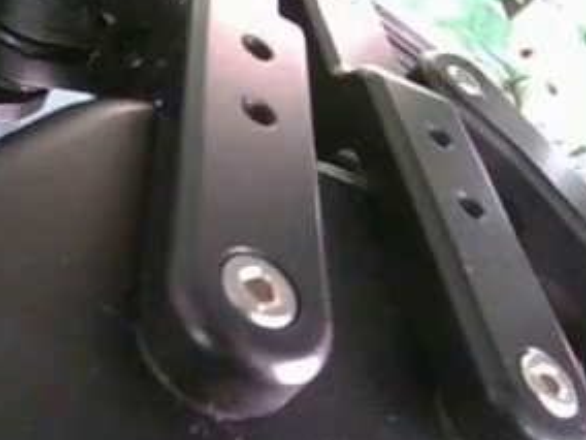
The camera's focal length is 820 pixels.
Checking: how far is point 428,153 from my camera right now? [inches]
Around 4.8 inches.
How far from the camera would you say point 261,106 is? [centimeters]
11.0 centimeters or so.
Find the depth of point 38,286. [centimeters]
It's roughly 8.0 centimeters from the lens.
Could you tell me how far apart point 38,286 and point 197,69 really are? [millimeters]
Looks like 41 millimeters.
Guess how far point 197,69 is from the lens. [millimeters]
Maybe 108 millimeters.
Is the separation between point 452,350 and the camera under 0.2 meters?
yep
